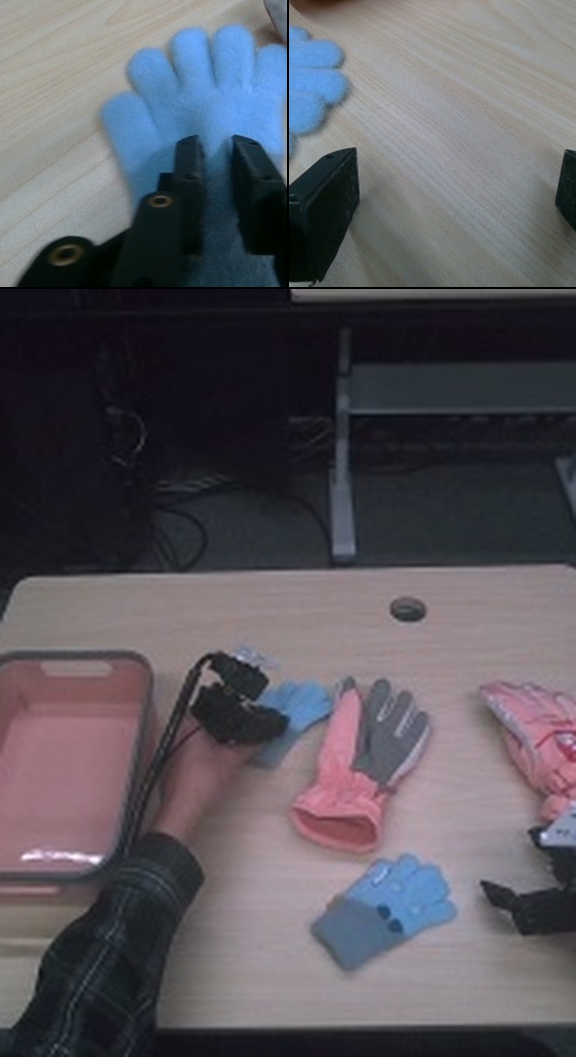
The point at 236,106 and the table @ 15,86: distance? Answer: 0.103 m
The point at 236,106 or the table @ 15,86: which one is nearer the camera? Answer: the point at 236,106
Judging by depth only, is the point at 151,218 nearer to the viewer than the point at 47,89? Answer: yes
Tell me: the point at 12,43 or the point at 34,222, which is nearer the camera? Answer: the point at 34,222
